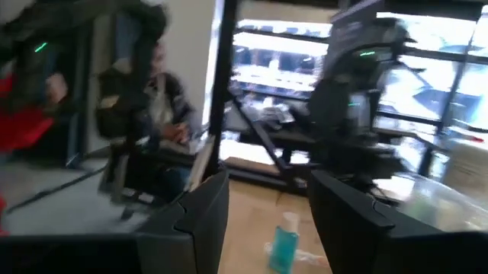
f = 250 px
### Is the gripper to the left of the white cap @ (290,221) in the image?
yes

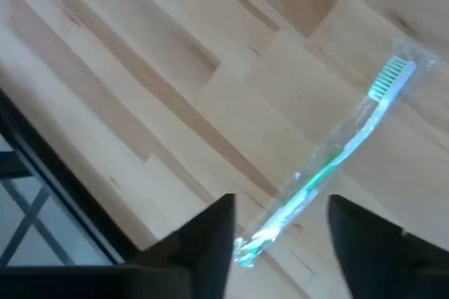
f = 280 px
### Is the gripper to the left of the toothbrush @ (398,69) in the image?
yes

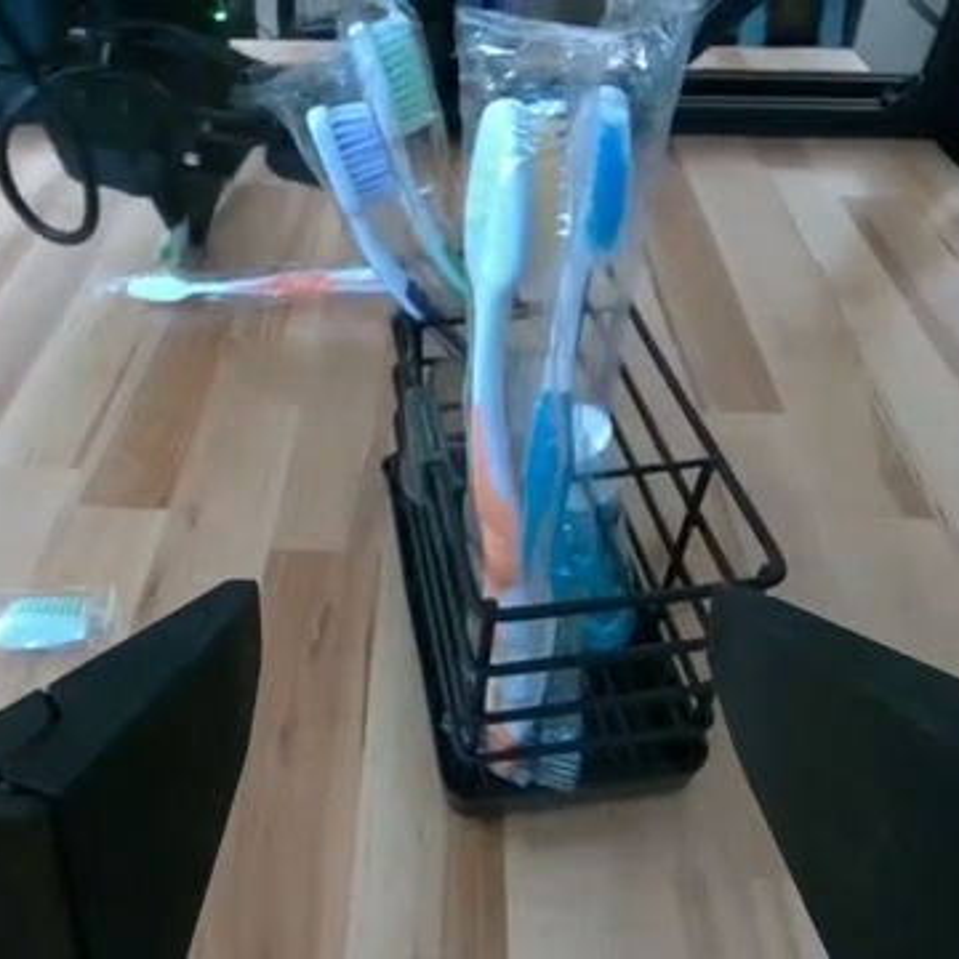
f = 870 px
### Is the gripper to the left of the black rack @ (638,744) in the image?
yes

